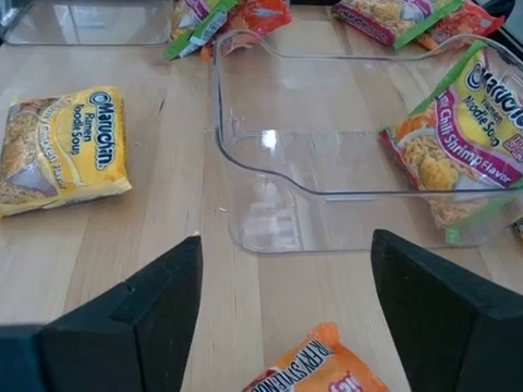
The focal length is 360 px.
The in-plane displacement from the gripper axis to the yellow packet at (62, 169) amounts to 158 millimeters to the left and 23 millimeters down.
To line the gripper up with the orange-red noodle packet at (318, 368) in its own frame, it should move 30 millimeters to the right and 102 millimeters down.
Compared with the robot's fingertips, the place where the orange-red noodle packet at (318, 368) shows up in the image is lower.
